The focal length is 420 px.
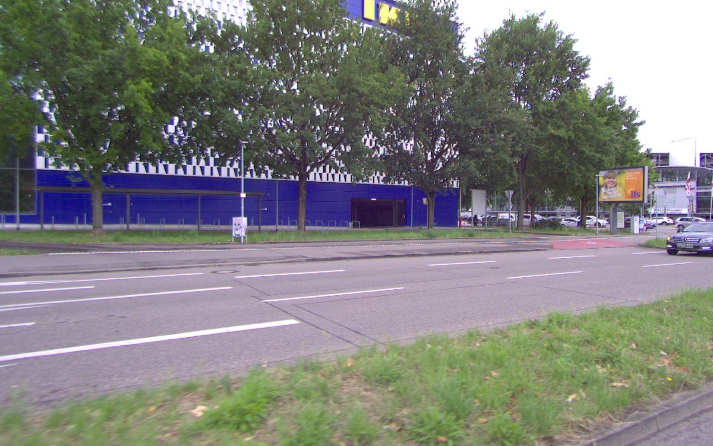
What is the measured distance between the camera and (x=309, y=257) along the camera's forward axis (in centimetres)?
1530

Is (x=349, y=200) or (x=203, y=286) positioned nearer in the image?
(x=203, y=286)

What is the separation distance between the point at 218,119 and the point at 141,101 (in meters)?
6.82

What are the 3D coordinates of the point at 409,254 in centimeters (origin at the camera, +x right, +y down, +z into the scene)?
(203, 117, 1638)

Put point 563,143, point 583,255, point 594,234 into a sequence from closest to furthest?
point 583,255
point 594,234
point 563,143

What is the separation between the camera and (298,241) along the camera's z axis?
20084 mm

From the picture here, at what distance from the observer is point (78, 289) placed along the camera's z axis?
8026 mm

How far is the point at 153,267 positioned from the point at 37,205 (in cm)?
2406

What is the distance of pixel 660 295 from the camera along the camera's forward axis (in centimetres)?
658

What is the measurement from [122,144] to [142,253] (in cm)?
1022

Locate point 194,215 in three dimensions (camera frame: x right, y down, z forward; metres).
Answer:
(-13.60, -0.64, 35.52)

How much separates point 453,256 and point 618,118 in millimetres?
37360

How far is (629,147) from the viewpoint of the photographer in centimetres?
4390

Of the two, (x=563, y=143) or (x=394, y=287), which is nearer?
(x=394, y=287)

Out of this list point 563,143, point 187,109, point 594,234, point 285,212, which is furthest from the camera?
point 563,143

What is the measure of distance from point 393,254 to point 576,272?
7.44 m

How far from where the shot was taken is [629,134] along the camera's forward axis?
1777 inches

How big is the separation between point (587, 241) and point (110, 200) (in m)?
33.1

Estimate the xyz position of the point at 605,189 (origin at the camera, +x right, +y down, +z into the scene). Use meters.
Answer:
(20.96, -2.68, 35.79)

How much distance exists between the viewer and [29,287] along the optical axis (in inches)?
334

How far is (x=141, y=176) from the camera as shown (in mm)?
33242

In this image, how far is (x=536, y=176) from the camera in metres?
41.0

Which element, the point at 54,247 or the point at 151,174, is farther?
the point at 151,174
